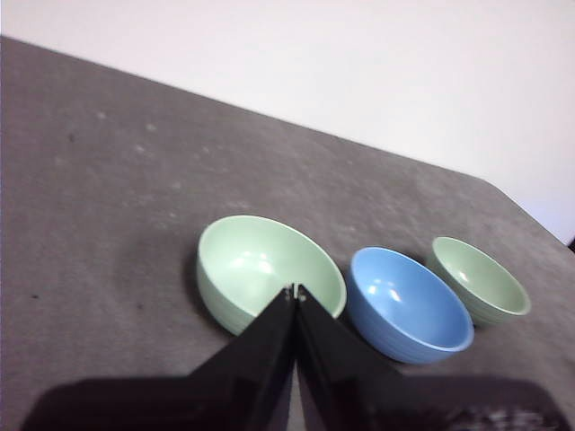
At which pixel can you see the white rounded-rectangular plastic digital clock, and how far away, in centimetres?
The camera can't see the white rounded-rectangular plastic digital clock from here.
Where in the image do you see the blue bowl, and how far from the camera (in centimetres)?
(x=411, y=304), 46.6 cm
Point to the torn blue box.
I don't see any torn blue box in this image.
